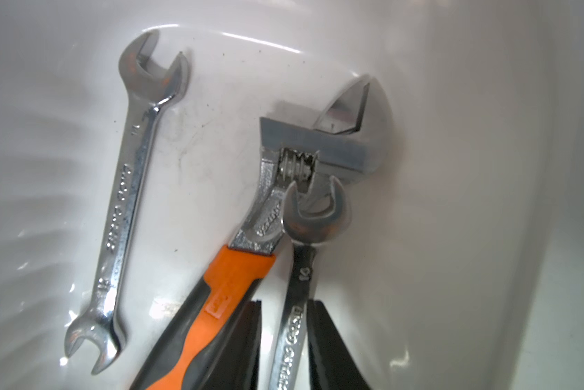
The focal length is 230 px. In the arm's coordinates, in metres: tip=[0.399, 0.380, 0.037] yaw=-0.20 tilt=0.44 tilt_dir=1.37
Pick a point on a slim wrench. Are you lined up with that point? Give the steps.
Slim wrench: at (299, 272)
Spot straight below the gripper: (280, 291)
Offset right in the picture ~ 0.008 m
Offset up in the picture ~ 0.011 m
Picture right, in the arm's axes = (cos(yaw), sin(yaw)) = (cos(-0.20), sin(-0.20)) = (0.980, -0.199)
Picture up, in the arm's axes = (-sin(yaw), cos(yaw)) = (0.199, 0.980)
Move = offset right * picture right + offset up * picture up = 0.008 * (0.980, -0.199) + 0.011 * (0.199, 0.980) = (0.010, 0.009) m
Goal = tip + move = (0.399, 0.380) + (0.010, 0.009) = (0.409, 0.389) m
Distance to move = sqrt(0.010**2 + 0.009**2) = 0.013 m
Lined up (within 0.02 m)? 0.013 < 0.02, so yes
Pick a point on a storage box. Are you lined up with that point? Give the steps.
Storage box: at (253, 41)
Spot straight below the gripper: (280, 291)
Offset right in the picture ~ -0.013 m
Offset up in the picture ~ 0.108 m
Picture right, in the arm's axes = (cos(yaw), sin(yaw)) = (cos(-0.20), sin(-0.20)) = (0.980, -0.199)
Picture up, in the arm's axes = (-sin(yaw), cos(yaw)) = (0.199, 0.980)
Move = offset right * picture right + offset up * picture up = -0.013 * (0.980, -0.199) + 0.108 * (0.199, 0.980) = (0.009, 0.108) m
Goal = tip + move = (0.399, 0.380) + (0.009, 0.108) = (0.408, 0.488) m
Distance to move = sqrt(0.009**2 + 0.108**2) = 0.108 m
Lined up (within 0.02 m)? 0.108 >= 0.02, so no
